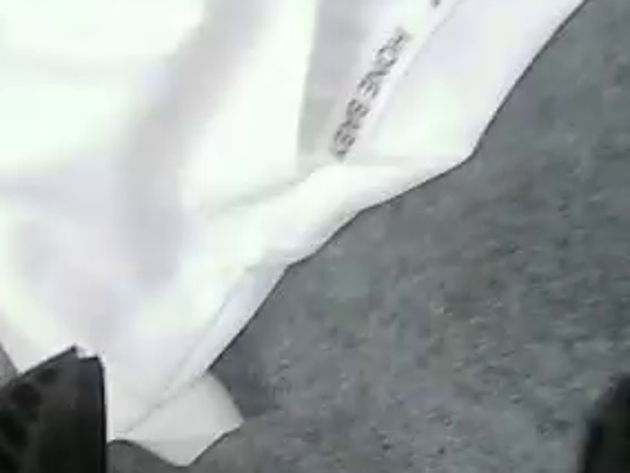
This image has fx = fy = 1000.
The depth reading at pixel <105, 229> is 201 millimeters.
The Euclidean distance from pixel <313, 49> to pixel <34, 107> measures 55 millimeters.
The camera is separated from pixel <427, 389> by 237 millimeters.
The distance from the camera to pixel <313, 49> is 194 millimeters.
